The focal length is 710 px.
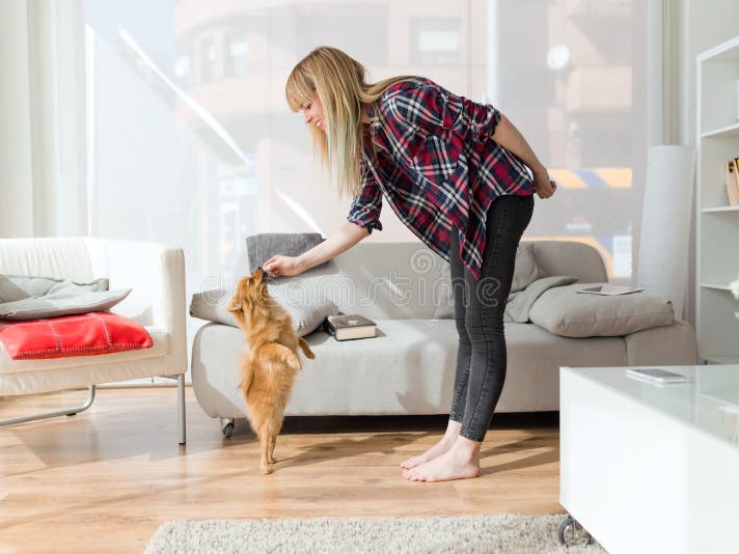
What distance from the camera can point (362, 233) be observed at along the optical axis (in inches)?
86.4

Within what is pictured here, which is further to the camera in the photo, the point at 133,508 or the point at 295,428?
the point at 295,428

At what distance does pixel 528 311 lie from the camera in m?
2.93

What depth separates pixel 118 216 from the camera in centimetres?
378

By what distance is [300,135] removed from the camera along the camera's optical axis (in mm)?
3832

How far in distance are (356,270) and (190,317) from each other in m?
1.15

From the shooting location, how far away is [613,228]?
3942mm

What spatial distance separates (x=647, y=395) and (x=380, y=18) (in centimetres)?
298

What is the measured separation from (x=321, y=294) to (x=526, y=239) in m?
1.32

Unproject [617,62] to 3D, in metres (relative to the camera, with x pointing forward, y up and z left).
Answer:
(3.93, 1.17, -1.35)

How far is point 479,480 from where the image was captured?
6.98 feet

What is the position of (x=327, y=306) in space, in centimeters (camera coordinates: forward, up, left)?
(288, -12, 17)

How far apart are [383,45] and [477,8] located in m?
0.55

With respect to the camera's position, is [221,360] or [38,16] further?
[38,16]

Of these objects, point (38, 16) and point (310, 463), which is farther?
point (38, 16)

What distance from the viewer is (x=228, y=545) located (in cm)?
164

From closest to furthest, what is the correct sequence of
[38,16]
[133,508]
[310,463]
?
[133,508] → [310,463] → [38,16]

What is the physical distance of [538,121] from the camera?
3884mm

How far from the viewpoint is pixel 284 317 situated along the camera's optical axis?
7.52ft

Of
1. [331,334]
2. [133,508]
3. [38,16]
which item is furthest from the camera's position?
[38,16]

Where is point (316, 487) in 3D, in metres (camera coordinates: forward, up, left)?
(2.10, -0.62, 0.16)

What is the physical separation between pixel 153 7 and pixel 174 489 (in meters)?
2.69

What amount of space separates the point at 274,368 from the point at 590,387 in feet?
3.39
